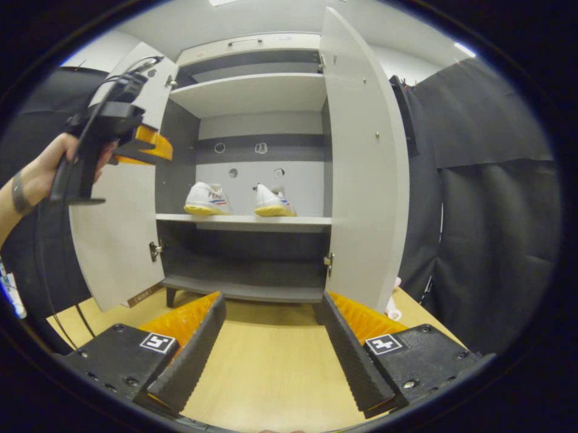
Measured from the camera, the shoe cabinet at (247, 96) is 51 cm away.
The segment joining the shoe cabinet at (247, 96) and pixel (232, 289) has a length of 66 cm.
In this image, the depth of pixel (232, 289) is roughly 43 cm.
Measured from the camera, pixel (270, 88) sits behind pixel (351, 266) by 20 cm.
